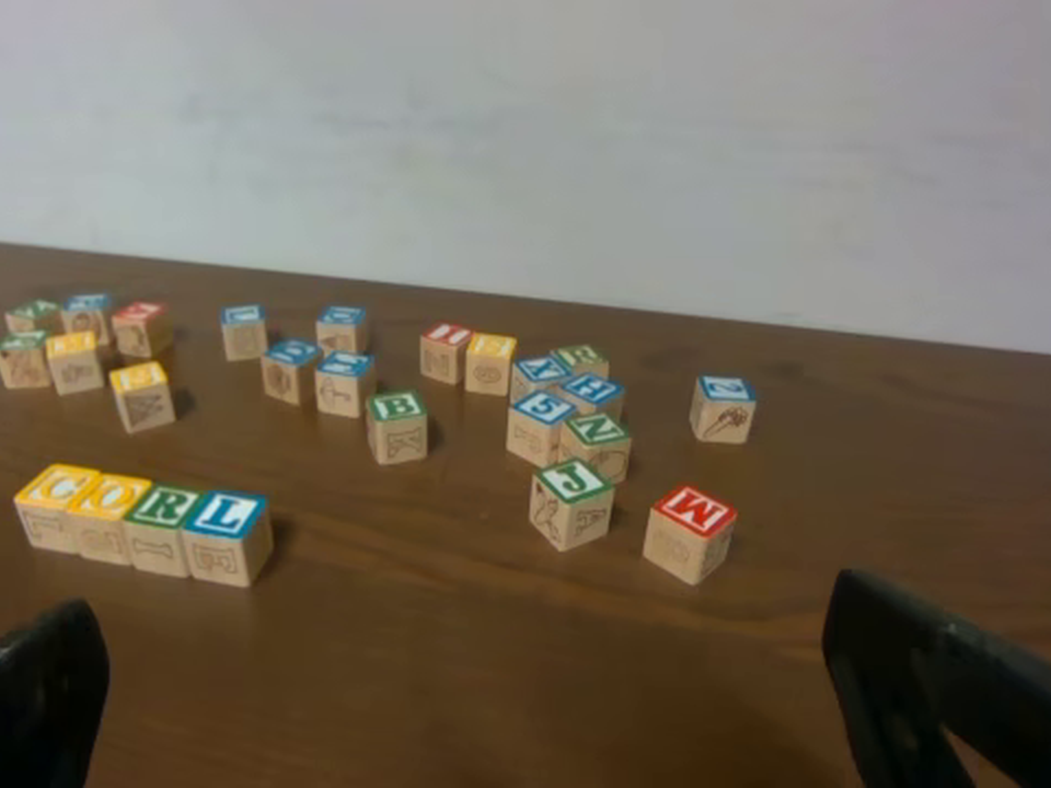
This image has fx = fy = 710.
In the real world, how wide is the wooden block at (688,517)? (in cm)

Roughly 3.8cm.

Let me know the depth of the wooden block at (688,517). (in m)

Roughly 0.331m.

